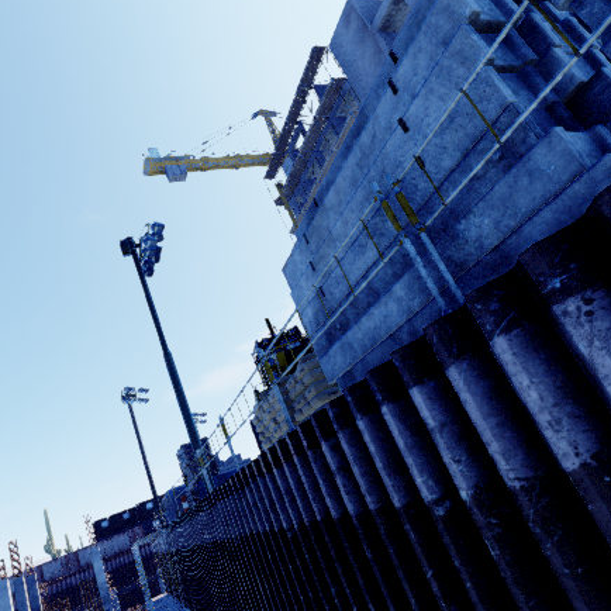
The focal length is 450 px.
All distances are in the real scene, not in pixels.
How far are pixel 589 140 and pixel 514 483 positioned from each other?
2465 millimetres

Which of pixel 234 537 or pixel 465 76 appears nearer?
pixel 465 76

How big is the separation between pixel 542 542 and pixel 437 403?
1.14 meters

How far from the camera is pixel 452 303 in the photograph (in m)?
4.22

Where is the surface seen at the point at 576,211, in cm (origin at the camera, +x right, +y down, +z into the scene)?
(177, -61, 319)

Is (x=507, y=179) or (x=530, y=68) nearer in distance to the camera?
(x=507, y=179)

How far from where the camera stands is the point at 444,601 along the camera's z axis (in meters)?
4.01

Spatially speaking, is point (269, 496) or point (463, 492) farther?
point (269, 496)

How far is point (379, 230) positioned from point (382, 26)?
38.6 metres

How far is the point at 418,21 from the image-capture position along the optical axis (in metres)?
4.75

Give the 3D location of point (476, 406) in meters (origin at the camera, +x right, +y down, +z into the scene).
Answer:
(1.20, 0.73, 3.29)

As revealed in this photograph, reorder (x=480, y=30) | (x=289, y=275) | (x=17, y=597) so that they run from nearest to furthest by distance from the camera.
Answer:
(x=480, y=30) → (x=289, y=275) → (x=17, y=597)

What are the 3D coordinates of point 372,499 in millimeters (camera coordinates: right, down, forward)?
(691, 2060, 4739)

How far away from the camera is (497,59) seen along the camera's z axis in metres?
3.69

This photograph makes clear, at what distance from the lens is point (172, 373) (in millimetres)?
16920

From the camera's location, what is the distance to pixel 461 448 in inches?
141

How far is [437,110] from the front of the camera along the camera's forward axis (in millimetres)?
3975

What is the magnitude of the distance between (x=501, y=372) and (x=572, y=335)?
689 mm

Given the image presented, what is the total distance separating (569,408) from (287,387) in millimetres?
6323

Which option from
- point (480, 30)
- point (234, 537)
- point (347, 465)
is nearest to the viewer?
point (480, 30)

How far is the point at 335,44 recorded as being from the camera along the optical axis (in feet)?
134

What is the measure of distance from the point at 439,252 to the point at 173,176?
218 ft

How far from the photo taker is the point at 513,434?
10.4ft
